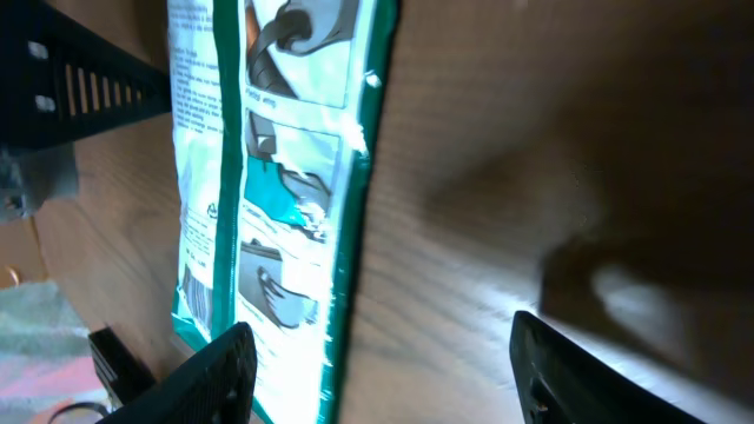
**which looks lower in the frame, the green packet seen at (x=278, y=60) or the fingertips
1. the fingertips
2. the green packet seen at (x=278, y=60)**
1

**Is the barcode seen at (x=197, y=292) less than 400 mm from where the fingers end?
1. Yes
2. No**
1

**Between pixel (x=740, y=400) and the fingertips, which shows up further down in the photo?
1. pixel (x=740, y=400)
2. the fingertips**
1

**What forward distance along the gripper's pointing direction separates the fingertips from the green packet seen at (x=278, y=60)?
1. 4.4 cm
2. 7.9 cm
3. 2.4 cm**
2

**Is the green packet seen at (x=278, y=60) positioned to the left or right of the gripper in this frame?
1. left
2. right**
1

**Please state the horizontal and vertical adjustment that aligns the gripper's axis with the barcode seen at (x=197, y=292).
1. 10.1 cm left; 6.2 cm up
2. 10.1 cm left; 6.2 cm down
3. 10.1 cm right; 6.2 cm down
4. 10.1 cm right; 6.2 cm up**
2

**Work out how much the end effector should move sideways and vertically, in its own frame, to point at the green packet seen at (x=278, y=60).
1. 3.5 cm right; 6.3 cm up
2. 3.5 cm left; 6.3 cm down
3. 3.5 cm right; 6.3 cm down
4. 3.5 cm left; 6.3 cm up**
4

